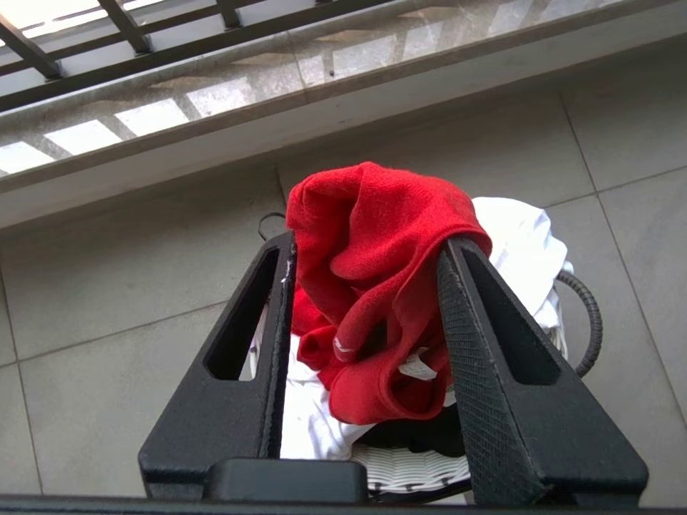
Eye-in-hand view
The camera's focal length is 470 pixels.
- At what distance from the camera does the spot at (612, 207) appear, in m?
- approximately 1.003 metres
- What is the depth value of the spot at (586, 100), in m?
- approximately 1.030 metres
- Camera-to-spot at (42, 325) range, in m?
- approximately 0.954 metres
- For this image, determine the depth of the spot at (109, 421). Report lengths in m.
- approximately 0.943 metres
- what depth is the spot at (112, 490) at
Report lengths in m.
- approximately 0.916 metres
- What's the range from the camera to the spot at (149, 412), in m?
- approximately 0.944 metres
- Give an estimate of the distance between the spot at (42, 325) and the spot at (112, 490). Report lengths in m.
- approximately 0.373 metres
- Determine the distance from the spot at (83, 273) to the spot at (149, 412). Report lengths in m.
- approximately 0.327 metres
